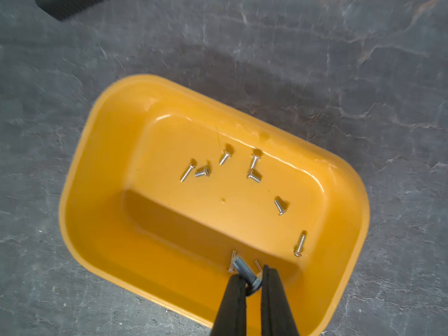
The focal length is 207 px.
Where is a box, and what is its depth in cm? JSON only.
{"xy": [96, 200], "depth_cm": 20.5}
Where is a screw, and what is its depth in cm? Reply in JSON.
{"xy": [245, 269], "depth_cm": 8.9}
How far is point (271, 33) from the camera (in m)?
0.228
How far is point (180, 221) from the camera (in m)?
0.236
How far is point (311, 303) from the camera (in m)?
0.189
